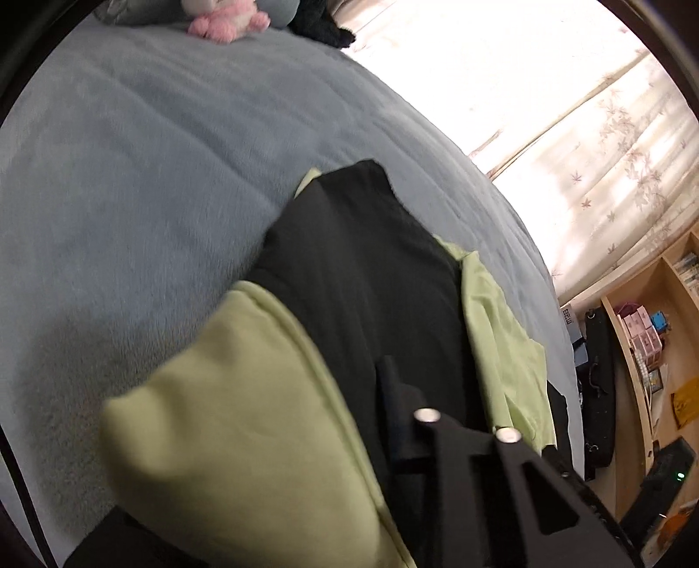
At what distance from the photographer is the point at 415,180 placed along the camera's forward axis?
326 millimetres

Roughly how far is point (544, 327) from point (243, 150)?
0.616 m

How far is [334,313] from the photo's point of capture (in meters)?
0.119

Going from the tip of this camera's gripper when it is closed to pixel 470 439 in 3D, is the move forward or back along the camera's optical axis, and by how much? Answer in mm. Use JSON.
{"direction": "back", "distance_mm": 67}

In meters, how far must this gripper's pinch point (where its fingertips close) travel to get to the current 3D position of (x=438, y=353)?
0.073

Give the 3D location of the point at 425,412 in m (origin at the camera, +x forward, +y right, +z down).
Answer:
(0.074, 0.024, 0.036)

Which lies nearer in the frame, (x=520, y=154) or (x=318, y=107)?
(x=318, y=107)

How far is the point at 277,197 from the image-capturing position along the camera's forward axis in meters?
0.143

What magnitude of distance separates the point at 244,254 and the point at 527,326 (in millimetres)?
450

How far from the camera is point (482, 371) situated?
0.578 ft

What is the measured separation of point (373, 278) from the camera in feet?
0.549

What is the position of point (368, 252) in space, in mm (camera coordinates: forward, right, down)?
(177, 14, -29)

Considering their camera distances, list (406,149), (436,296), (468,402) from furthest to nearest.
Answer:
(406,149), (436,296), (468,402)

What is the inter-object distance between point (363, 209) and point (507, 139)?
1.143 metres

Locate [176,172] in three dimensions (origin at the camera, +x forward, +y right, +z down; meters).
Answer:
(0.105, -0.087, -0.063)

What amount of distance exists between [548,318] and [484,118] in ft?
2.930

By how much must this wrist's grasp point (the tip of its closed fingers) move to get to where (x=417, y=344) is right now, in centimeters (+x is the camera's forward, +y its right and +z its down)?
(3.3, 4.4, -0.4)

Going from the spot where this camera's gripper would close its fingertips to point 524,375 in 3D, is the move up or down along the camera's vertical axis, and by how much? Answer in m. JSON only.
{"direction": "down", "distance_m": 0.052}

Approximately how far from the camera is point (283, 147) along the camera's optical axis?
177 millimetres

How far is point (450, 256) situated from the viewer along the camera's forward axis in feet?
0.824

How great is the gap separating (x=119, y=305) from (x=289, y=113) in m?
0.237

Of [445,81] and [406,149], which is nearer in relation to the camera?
[406,149]

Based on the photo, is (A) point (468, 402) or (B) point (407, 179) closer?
(A) point (468, 402)

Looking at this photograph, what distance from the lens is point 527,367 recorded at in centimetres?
25.6

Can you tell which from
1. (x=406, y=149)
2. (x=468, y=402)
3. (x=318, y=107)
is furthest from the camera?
(x=406, y=149)

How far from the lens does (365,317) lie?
142mm

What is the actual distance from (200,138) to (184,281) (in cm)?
10.4
